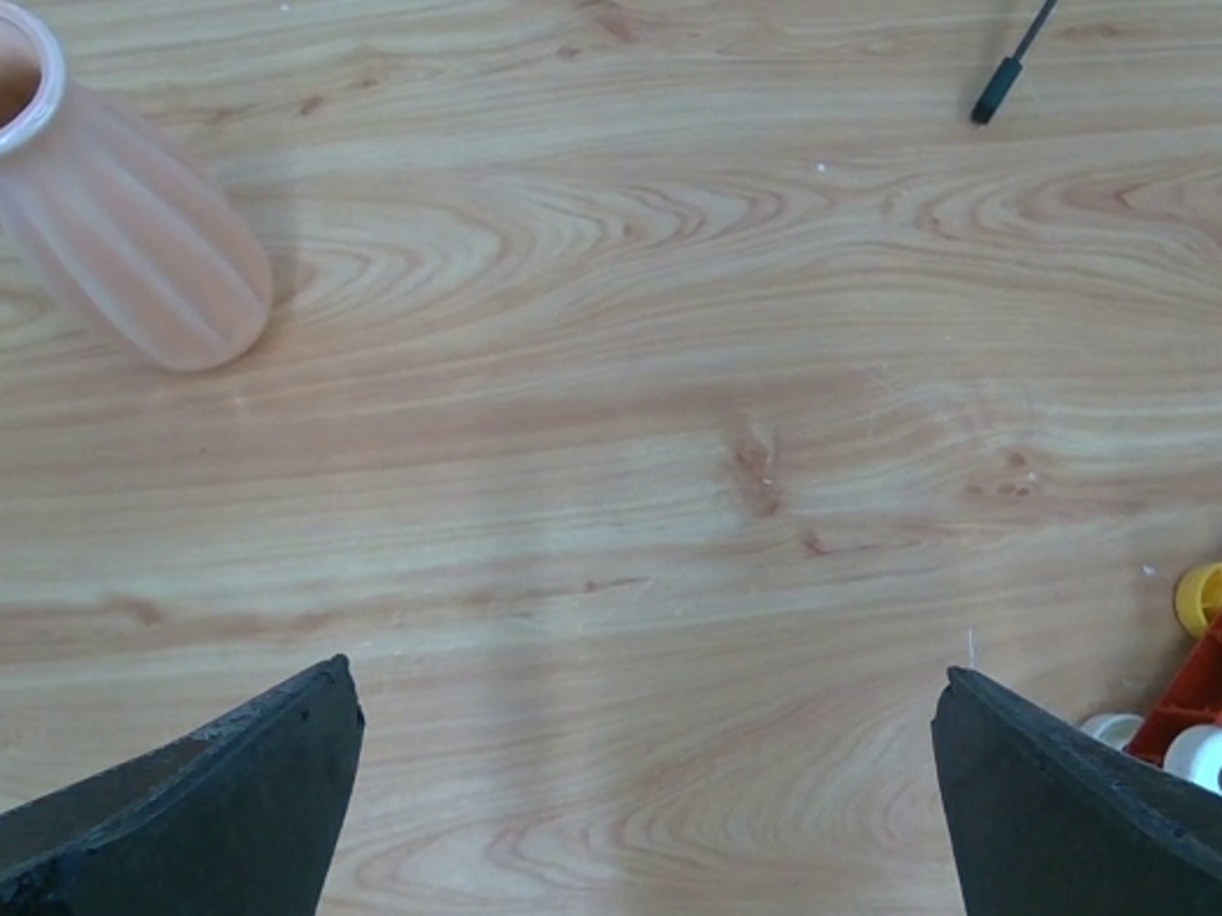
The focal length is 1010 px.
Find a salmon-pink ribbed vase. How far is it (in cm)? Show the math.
Pixel: (135, 242)
Endpoints: (22, 250), (142, 120)
Apparent size = sqrt((142 - 22)**2 + (250 - 120)**2) = 177 px
True size ~ 4.5 cm
Distance = focal length * true size / apparent size = 1010 * 4.5 / 177 = 25.7 cm
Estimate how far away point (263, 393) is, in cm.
34.5
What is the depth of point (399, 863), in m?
0.321
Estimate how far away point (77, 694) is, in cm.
32.7
